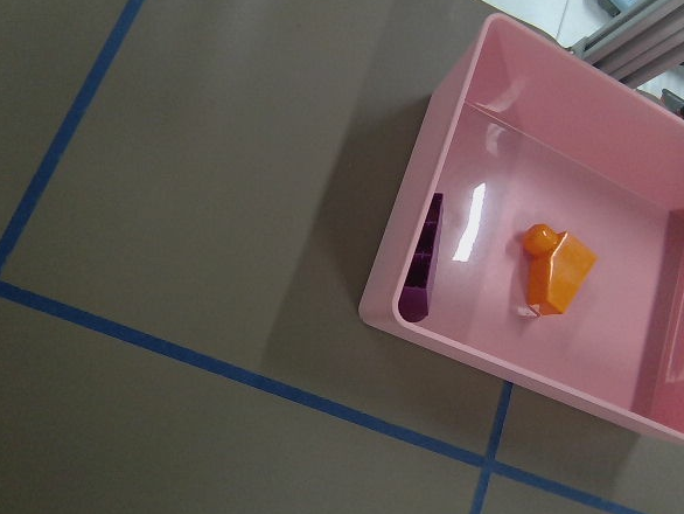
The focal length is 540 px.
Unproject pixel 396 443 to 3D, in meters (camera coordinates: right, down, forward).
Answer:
(0.043, 0.148, 0.428)

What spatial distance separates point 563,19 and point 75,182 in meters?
0.608

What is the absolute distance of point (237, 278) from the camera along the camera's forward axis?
413 mm

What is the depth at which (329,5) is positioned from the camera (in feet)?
1.555

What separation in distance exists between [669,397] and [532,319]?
0.153 m

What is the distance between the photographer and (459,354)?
0.405 metres

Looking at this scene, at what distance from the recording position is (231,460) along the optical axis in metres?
0.391

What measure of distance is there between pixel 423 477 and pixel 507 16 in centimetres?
35.7

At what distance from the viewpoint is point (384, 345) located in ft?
1.438

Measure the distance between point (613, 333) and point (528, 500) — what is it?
6.81 inches

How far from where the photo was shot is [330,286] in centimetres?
43.3

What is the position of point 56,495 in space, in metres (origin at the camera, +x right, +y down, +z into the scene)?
(-0.189, 0.158, 0.356)

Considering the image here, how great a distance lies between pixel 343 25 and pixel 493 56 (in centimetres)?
13.2

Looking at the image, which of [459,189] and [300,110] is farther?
[459,189]

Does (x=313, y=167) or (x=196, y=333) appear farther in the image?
(x=313, y=167)

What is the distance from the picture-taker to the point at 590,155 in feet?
1.675

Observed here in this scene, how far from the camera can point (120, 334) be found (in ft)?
1.257

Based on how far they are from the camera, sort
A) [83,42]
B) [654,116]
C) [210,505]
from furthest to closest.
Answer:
[654,116] > [83,42] > [210,505]

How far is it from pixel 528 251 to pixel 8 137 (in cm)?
41.7

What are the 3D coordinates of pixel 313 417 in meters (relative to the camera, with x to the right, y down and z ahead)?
(-0.022, 0.123, 0.413)

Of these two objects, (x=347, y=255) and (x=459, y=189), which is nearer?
(x=347, y=255)

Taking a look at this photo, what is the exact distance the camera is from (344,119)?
1.509 feet

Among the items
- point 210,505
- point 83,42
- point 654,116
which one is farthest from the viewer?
point 654,116
